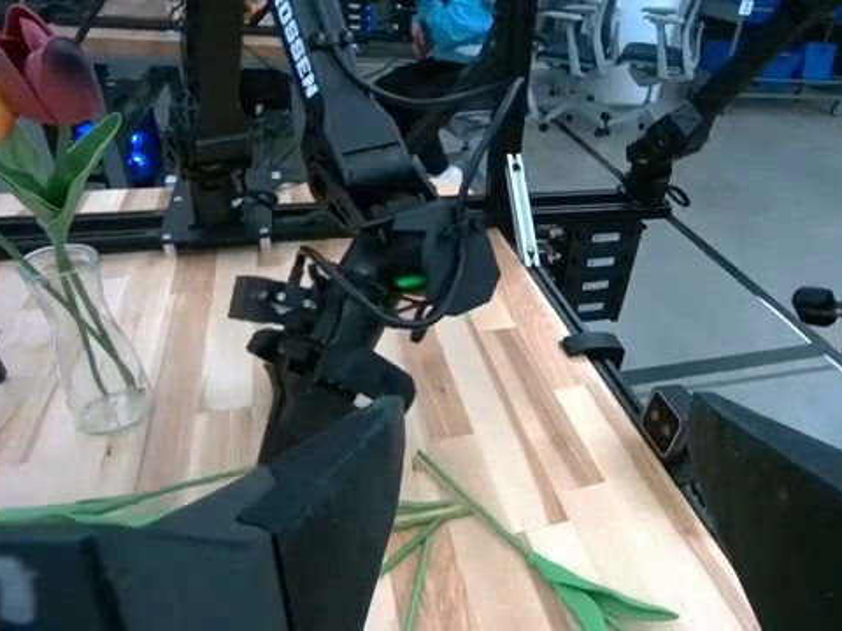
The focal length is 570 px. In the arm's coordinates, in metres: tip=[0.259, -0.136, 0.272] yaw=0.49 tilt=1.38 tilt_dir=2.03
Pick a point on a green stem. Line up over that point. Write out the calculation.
Green stem: at (428, 463)
Where the gripper would land: below the picture
Gap right in the picture ≈ -0.035 m
Gap up in the picture ≈ 0.244 m
Picture right, in the arm's axes = (cos(yaw), sin(yaw)) = (cos(0.49), sin(0.49)) = (0.882, 0.471)
Picture up, in the arm's axes = (-sin(yaw), cos(yaw)) = (-0.471, 0.882)
Move = gap right * picture right + gap up * picture up = -0.035 * (0.882, 0.471) + 0.244 * (-0.471, 0.882) = (-0.146, 0.199) m
New position = tip + move = (0.259, -0.136) + (-0.146, 0.199) = (0.113, 0.063) m
Length of the move = sqrt((-0.146)^2 + 0.199^2) = 0.247 m
Lined up already (within 0.02 m)? 0.247 >= 0.02, so no
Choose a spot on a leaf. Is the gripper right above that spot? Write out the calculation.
Leaf: at (85, 155)
Where the gripper would land: below the picture
Gap right in the picture ≈ -0.228 m
Gap up in the picture ≈ 0.218 m
Picture right, in the arm's axes = (cos(yaw), sin(yaw)) = (cos(0.49), sin(0.49)) = (0.882, 0.471)
Picture up, in the arm's axes = (-sin(yaw), cos(yaw)) = (-0.471, 0.882)
Move = gap right * picture right + gap up * picture up = -0.228 * (0.882, 0.471) + 0.218 * (-0.471, 0.882) = (-0.304, 0.085) m
New position = tip + move = (0.259, -0.136) + (-0.304, 0.085) = (-0.045, -0.051) m
Length of the move = sqrt((-0.304)^2 + 0.085^2) = 0.316 m
Lined up (within 0.02 m)? 0.316 >= 0.02, so no
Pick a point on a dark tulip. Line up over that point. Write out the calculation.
Dark tulip: at (37, 63)
Where the gripper would land: below the picture
Gap right in the picture ≈ -0.209 m
Gap up in the picture ≈ 0.176 m
Picture right, in the arm's axes = (cos(yaw), sin(yaw)) = (cos(0.49), sin(0.49)) = (0.882, 0.471)
Picture up, in the arm's axes = (-sin(yaw), cos(yaw)) = (-0.471, 0.882)
Move = gap right * picture right + gap up * picture up = -0.209 * (0.882, 0.471) + 0.176 * (-0.471, 0.882) = (-0.267, 0.057) m
New position = tip + move = (0.259, -0.136) + (-0.267, 0.057) = (-0.008, -0.079) m
Length of the move = sqrt((-0.267)^2 + 0.057^2) = 0.273 m
Lined up already (within 0.02 m)? 0.273 >= 0.02, so no
